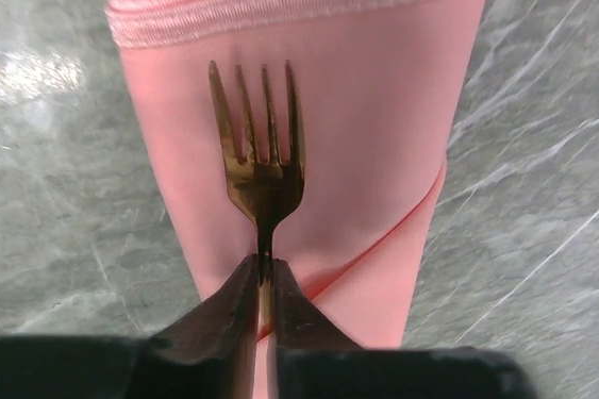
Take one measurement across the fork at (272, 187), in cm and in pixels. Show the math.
Real size ≈ 2.3 cm
Edges: (229, 195), (303, 183)
Size in the image = √((303 − 229)² + (195 − 183)²) = 75 px
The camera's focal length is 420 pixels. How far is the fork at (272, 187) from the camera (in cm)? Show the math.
Depth = focal length × real size ÷ size in the image = 420 × 2.3 ÷ 75 = 12.9 cm
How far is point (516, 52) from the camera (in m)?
0.129
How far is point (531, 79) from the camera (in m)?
0.137
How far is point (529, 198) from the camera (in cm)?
17.8
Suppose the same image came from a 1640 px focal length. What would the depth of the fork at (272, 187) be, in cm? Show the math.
Depth = focal length × real size ÷ size in the image = 1640 × 2.3 ÷ 75 = 50.3 cm
